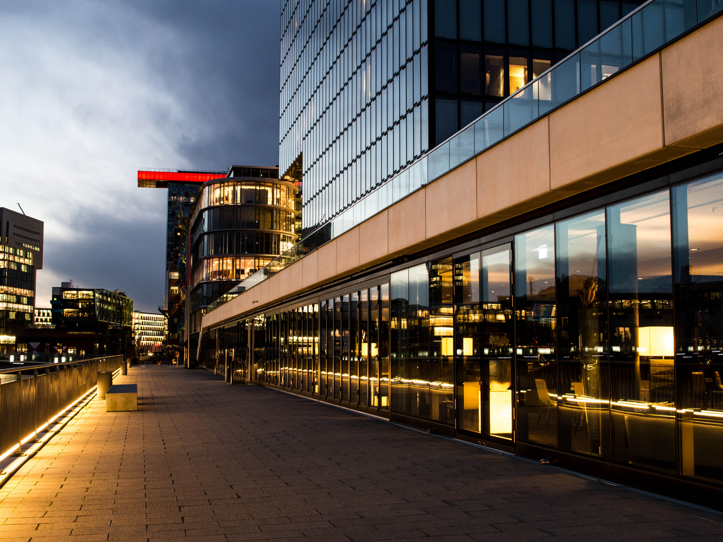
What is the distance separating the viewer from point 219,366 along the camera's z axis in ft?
161

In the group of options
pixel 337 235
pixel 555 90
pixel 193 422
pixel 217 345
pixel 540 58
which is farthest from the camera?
pixel 217 345

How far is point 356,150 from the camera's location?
38.5m

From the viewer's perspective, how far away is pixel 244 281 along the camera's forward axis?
127ft

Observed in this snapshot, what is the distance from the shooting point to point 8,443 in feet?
31.8

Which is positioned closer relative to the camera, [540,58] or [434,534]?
[434,534]

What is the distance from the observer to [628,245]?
8360 mm

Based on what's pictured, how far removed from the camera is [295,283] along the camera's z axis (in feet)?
80.1

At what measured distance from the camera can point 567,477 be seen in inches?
339

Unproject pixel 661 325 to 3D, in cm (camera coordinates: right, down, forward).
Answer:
(336, 61, 762)

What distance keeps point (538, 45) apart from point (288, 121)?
30.8 metres

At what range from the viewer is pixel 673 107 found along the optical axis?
680cm

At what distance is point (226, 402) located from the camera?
71.5 feet

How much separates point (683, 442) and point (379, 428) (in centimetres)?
781

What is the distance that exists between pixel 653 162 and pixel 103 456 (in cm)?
893

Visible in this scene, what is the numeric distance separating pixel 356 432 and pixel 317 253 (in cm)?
887

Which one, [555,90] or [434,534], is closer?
[434,534]

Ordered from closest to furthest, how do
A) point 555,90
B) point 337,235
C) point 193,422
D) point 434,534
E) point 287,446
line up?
point 434,534
point 555,90
point 287,446
point 193,422
point 337,235

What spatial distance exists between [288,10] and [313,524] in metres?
54.4

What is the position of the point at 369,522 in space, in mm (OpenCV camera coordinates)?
(72, 2382, 6489)

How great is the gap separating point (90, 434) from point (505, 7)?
78.9 feet

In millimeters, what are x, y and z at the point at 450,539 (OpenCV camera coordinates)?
(762, 2306, 5878)

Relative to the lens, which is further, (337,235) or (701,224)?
(337,235)
